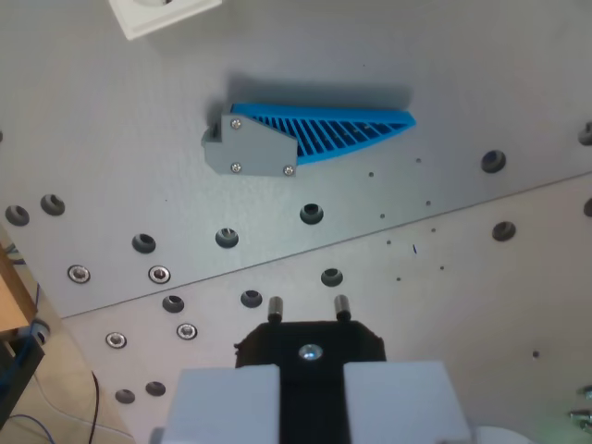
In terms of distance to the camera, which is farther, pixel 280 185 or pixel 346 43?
pixel 280 185

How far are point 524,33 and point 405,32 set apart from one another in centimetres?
8.1

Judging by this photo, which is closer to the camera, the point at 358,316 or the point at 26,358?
the point at 358,316

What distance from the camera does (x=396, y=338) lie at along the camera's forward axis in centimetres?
49.7

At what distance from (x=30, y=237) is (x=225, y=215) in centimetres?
15.4

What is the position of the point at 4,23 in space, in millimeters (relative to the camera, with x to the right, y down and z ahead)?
(-193, -139, 372)

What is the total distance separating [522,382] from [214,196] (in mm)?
333

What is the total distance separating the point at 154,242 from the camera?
0.449 m

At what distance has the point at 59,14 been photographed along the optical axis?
14.59 inches

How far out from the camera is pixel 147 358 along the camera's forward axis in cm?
50.3

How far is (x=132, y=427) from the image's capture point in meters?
0.543

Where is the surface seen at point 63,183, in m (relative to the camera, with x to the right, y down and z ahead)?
(-0.175, -0.038, 0.425)

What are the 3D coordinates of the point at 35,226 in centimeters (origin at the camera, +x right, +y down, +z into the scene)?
(-20.3, -0.6, 44.1)

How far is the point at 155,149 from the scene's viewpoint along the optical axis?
0.414 metres

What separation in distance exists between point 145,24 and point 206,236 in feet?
0.564

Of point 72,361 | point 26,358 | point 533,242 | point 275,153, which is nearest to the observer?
point 275,153

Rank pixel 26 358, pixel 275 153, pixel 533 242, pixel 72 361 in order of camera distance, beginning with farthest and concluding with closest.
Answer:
pixel 72 361
pixel 26 358
pixel 533 242
pixel 275 153

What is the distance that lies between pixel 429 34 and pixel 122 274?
0.976ft

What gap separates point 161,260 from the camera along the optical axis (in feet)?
1.500

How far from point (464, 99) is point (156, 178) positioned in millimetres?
232

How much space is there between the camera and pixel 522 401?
0.537 metres

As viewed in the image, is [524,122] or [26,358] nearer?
[524,122]

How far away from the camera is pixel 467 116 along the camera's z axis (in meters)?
0.407
